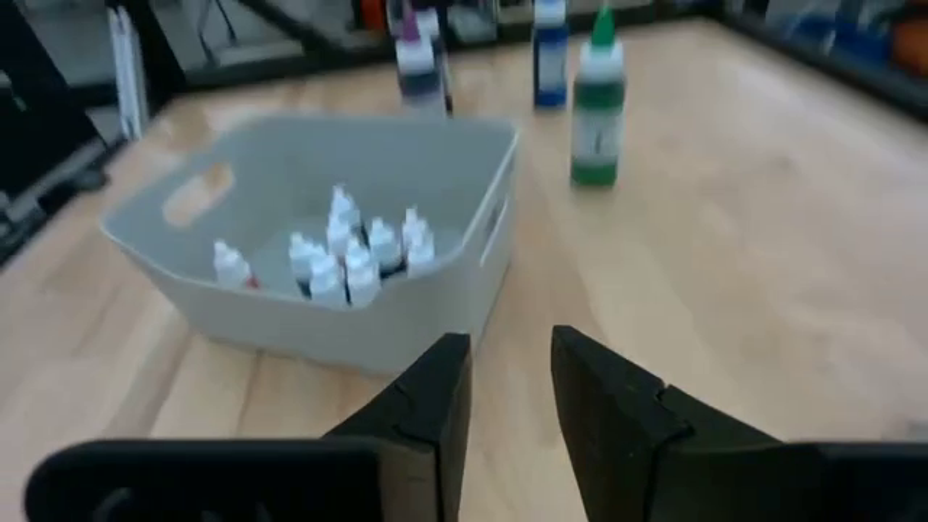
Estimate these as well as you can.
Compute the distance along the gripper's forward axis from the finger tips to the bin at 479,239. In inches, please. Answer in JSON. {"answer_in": 4.1}
